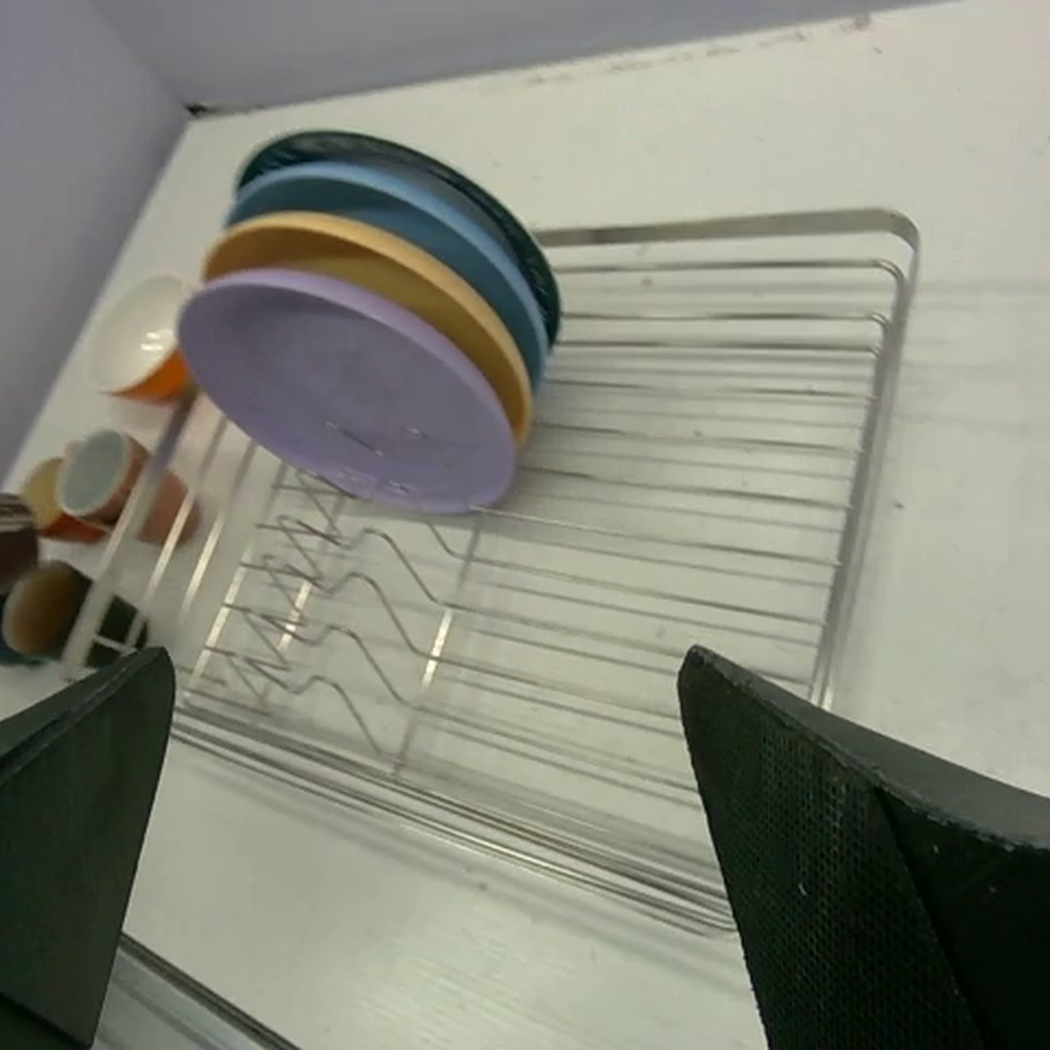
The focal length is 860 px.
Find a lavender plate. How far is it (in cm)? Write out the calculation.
Pixel: (324, 370)
Opposite edges: (186, 305), (513, 468)
Span in pixels = √((513 - 186)² + (468 - 305)²) = 365 px
Physical span ≈ 18.7 cm
Distance from the camera = focal length × physical span / span in pixels = 860 × 18.7 / 365 = 44.1 cm
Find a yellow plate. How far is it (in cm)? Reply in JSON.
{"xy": [313, 241], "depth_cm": 40.1}
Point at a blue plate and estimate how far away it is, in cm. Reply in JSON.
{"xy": [368, 195], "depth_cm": 40.0}
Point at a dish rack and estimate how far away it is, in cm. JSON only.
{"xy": [460, 679], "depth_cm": 49.3}
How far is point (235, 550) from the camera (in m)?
0.620
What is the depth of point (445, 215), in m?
0.395
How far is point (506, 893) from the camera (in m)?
0.434
